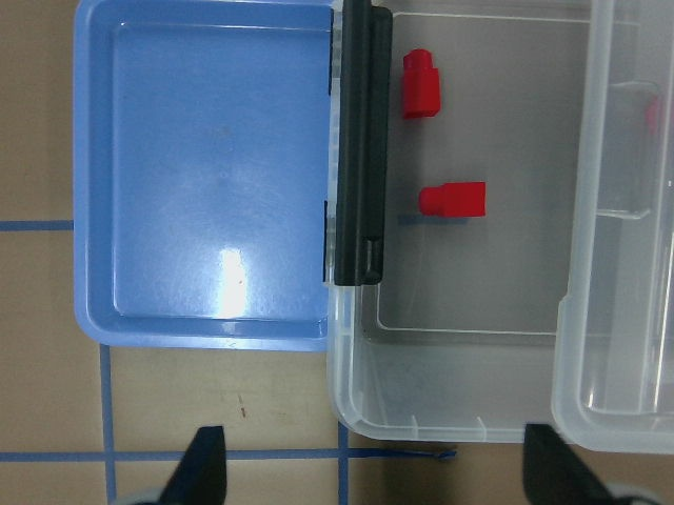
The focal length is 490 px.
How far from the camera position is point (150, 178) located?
47.0cm

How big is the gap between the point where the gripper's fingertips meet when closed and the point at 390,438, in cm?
16.1

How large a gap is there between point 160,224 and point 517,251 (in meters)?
0.350

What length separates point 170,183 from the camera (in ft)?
1.544

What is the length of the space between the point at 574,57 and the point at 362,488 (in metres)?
0.474

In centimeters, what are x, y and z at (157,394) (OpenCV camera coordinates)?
(-18.4, 14.2, 48.6)

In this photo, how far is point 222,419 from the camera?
19.24 inches

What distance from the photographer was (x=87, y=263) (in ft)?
1.475

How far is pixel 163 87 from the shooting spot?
1.523 ft

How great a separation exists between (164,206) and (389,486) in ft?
1.178

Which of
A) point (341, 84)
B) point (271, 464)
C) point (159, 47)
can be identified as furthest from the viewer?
point (271, 464)

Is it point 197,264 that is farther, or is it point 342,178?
point 197,264

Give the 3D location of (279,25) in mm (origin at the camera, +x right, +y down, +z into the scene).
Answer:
(-58, -214, 459)

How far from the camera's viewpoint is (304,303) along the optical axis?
1.575 ft

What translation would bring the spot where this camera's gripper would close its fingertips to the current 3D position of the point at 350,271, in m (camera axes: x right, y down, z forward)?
(-0.006, -0.046, 0.142)

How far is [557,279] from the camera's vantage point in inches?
18.96

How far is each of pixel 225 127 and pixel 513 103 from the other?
0.277 m

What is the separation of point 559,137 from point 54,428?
578 millimetres

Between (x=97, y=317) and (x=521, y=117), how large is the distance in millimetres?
446

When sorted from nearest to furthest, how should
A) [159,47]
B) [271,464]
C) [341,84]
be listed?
[341,84]
[159,47]
[271,464]

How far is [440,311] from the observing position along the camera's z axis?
48.2 centimetres

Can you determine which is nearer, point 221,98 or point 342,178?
point 342,178

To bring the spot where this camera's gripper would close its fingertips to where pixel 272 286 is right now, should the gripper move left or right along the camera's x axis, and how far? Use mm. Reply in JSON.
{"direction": "left", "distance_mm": 80}

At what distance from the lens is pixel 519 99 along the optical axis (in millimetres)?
467

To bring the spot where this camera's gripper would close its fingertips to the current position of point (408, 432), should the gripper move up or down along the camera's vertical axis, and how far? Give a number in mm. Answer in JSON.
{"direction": "down", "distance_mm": 57}

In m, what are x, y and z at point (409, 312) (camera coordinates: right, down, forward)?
(0.067, 0.060, 0.481)

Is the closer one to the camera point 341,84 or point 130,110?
point 341,84
